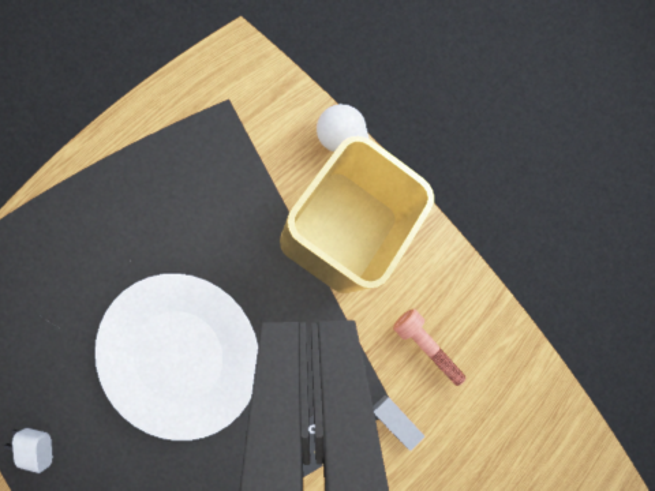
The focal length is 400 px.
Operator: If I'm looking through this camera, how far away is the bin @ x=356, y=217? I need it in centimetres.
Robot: approximately 41.5 cm
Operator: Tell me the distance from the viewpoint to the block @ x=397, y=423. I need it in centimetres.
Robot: approximately 37.7 cm
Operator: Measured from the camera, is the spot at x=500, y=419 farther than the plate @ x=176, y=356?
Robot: yep
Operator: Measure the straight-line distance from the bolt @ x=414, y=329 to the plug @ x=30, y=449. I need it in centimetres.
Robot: approximately 40.4 cm
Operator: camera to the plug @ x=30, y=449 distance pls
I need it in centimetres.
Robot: approximately 27.6 cm
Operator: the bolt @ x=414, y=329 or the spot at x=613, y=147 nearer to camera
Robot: the bolt @ x=414, y=329
